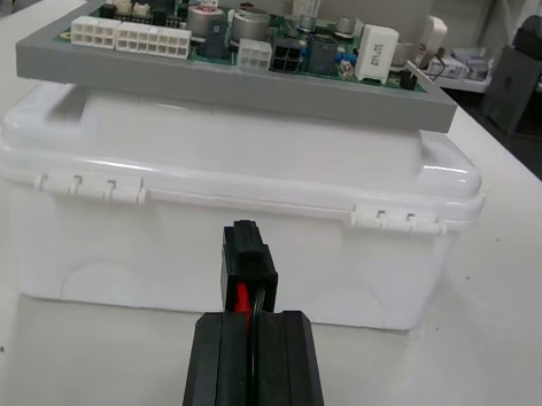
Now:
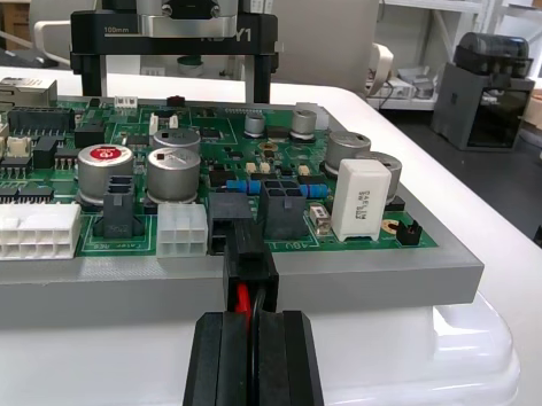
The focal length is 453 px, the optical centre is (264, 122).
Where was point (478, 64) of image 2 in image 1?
[538, 49]
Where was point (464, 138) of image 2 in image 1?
[513, 123]
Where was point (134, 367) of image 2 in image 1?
[216, 139]
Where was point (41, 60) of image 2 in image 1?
hidden
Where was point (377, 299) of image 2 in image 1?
[379, 116]
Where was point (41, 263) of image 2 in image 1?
[168, 58]
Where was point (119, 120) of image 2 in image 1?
hidden
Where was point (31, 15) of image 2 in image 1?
out of view
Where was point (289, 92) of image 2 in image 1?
hidden
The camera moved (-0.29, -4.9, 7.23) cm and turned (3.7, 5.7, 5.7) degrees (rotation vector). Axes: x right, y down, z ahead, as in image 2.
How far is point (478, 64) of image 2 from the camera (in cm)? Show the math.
In image 1: (538, 49)
Lens distortion: small
Corrected for the turn = (538, 49) rotated by (-3.7, -5.7, -5.7) degrees = (471, 59)
Disparity in x = 471 - 478 = -7 px, too small to triangulate
Depth ~ 260.1 cm
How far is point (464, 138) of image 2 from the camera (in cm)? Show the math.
In image 1: (513, 123)
Lens distortion: small
Corrected for the turn = (513, 123) rotated by (-3.7, -5.7, -5.7) degrees = (458, 130)
Disparity in y = 130 - 138 = -8 px, too small to triangulate
Depth ~ 267.9 cm
